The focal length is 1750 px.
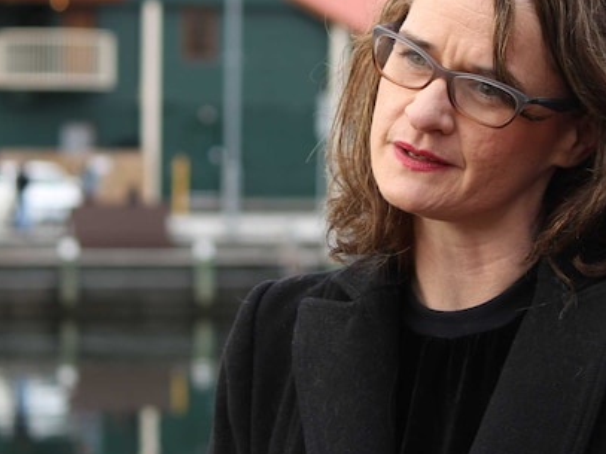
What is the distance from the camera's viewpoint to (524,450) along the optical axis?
1884 millimetres

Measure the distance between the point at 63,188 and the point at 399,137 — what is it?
31637 millimetres

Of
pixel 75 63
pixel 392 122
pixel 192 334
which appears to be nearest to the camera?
pixel 392 122

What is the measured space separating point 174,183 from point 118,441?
21.7m

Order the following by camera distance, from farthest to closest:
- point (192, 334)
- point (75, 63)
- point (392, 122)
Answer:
point (75, 63) → point (192, 334) → point (392, 122)

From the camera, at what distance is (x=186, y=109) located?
39276 mm

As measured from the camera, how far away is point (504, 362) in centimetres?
201

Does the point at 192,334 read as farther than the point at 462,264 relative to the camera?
Yes

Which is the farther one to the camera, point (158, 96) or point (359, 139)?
point (158, 96)

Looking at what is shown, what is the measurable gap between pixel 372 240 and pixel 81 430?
15565 millimetres

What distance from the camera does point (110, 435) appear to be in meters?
17.3

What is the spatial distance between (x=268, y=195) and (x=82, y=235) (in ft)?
38.8

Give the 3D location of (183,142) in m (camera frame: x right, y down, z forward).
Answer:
(-2.64, -1.89, 39.05)

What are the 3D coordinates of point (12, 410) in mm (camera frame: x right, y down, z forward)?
(-3049, 1923, 18703)

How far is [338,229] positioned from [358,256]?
0.24ft

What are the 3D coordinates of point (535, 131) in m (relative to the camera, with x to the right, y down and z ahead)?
(0.27, -0.11, 2.03)

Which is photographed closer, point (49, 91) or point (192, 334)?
point (192, 334)

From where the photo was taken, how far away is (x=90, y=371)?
21442mm

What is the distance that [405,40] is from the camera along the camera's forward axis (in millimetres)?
2045

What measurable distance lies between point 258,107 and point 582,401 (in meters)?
37.6

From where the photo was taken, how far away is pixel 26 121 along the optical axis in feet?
129

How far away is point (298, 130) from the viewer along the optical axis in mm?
39350

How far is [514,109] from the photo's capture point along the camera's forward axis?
2002mm
